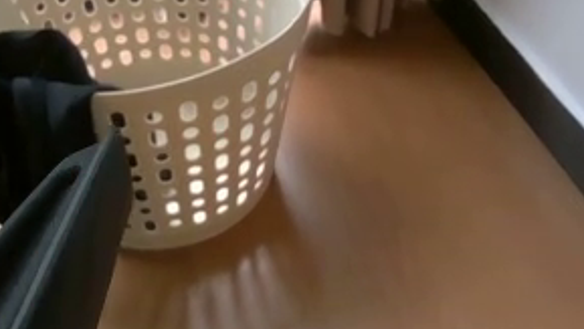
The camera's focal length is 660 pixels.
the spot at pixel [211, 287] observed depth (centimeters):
88.1
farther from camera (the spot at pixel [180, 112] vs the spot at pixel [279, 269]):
spot at pixel [279, 269]
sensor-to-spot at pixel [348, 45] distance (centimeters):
119.8
